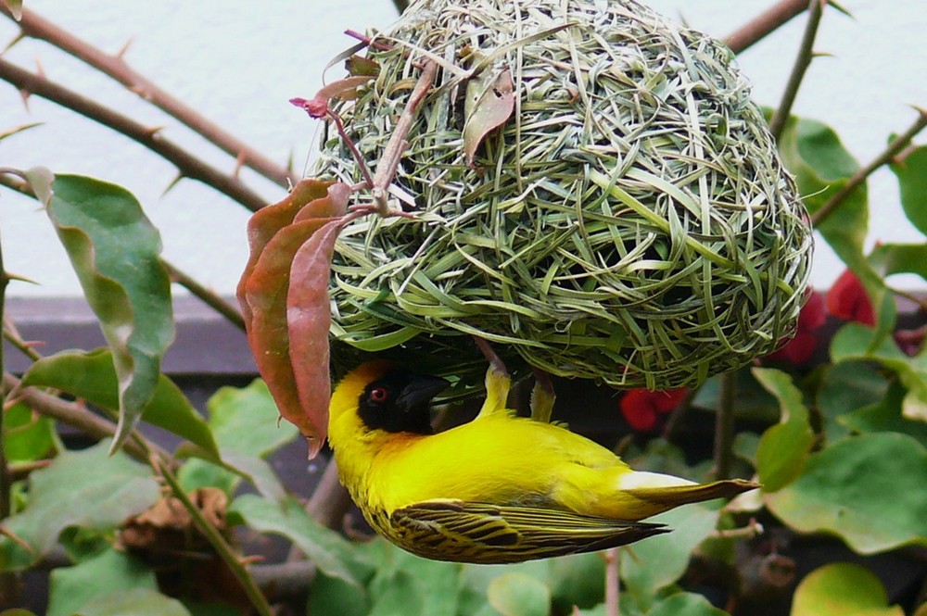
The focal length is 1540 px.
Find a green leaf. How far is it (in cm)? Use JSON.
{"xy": [118, 282], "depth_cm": 41.2}
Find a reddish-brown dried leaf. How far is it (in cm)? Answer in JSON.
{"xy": [275, 288], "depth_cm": 36.0}
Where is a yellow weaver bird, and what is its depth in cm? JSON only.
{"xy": [488, 475], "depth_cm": 46.3}
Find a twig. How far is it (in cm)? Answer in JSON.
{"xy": [400, 138], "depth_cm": 40.1}
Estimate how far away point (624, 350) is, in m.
0.432
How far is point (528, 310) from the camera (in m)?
0.412
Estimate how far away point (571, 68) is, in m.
0.422
